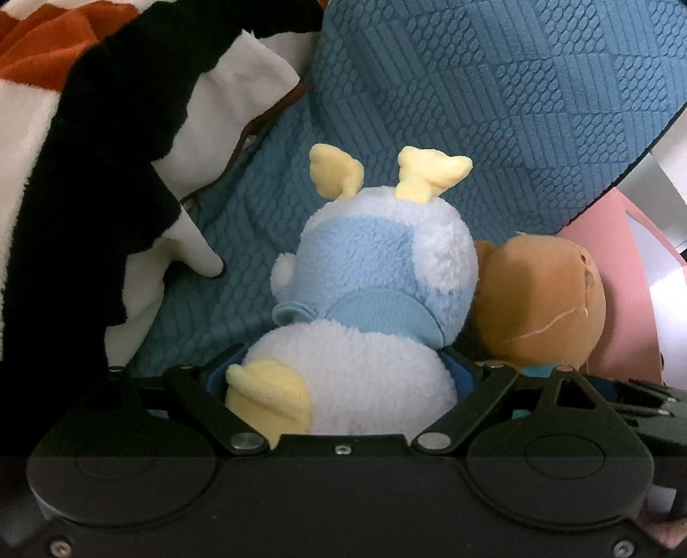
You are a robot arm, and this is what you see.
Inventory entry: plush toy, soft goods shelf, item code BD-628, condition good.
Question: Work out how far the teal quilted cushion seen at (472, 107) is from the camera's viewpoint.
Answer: Looks like 28.8 centimeters.

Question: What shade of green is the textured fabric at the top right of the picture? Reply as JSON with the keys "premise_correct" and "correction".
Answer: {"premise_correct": false, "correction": "The textured fabric at the top right is blue, not green."}

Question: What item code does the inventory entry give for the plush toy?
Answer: BD-628

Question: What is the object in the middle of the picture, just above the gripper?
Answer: It is a fluffy plush toy.

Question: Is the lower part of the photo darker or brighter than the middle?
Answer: The lower part is darker than the middle.

